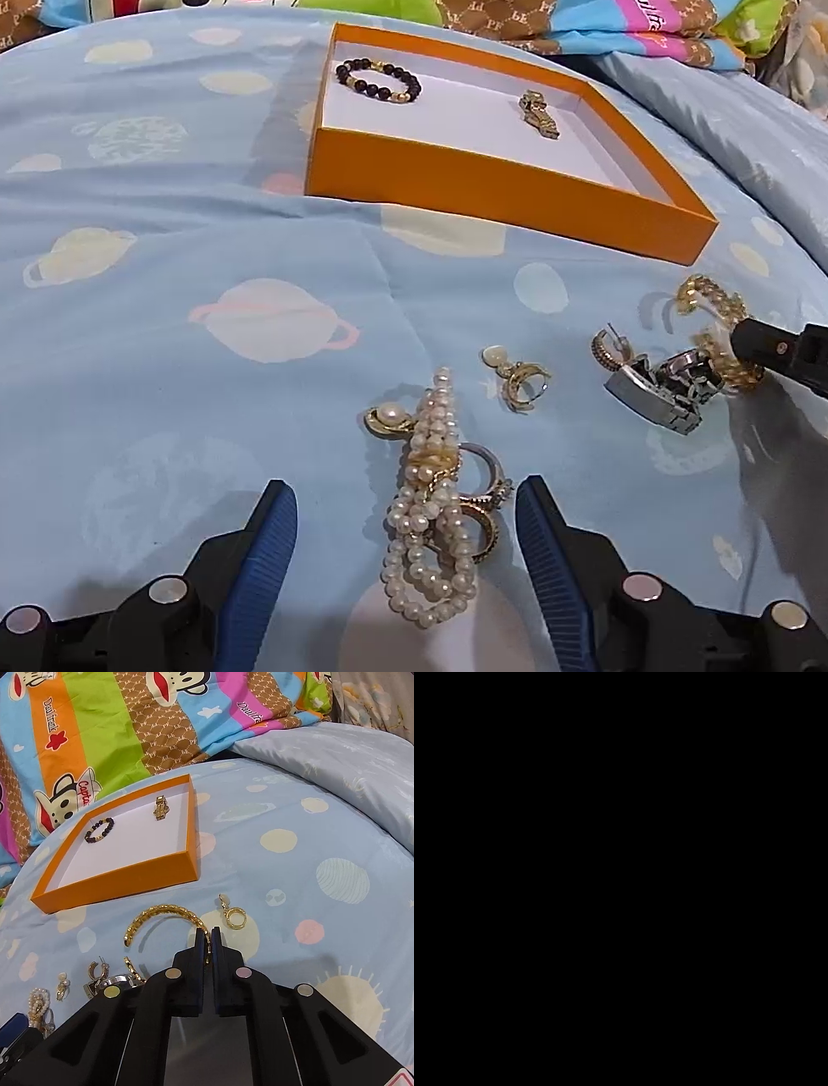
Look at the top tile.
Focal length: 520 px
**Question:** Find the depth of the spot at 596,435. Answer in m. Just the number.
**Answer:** 0.165

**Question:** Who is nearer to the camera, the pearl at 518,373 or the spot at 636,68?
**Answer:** pearl at 518,373

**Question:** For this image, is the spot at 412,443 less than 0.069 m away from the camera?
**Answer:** no

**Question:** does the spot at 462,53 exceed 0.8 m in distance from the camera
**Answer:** no

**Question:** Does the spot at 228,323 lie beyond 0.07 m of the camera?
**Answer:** yes

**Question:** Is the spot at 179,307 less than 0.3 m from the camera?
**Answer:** yes

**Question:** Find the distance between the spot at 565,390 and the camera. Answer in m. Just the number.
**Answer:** 0.175

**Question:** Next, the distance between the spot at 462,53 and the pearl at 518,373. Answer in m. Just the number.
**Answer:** 0.294

